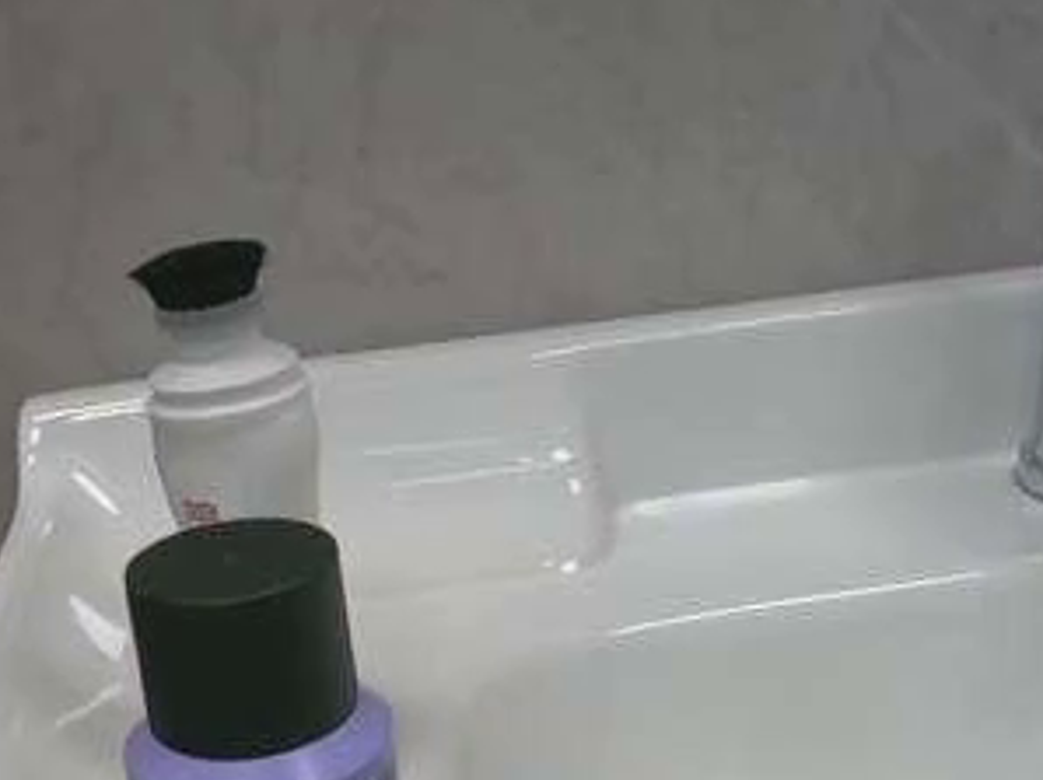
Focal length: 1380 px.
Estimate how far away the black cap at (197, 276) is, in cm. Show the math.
Real size ≈ 2.8 cm
Edge pixels: (145, 290), (261, 261)
Size in pixels = √((261 − 145)² + (290 − 261)²) = 120 px
Distance from the camera = focal length × real size / size in pixels = 1380 × 2.8 / 120 = 32.2 cm
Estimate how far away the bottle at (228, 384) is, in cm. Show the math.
Real size ≈ 3.6 cm
Edge pixels: (153, 394), (306, 375)
Size in pixels = √((306 − 153)² + (394 − 375)²) = 154 px
Distance from the camera = focal length × real size / size in pixels = 1380 × 3.6 / 154 = 32.3 cm
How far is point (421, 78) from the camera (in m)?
0.50
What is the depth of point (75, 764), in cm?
38.2
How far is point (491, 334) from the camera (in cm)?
54.1
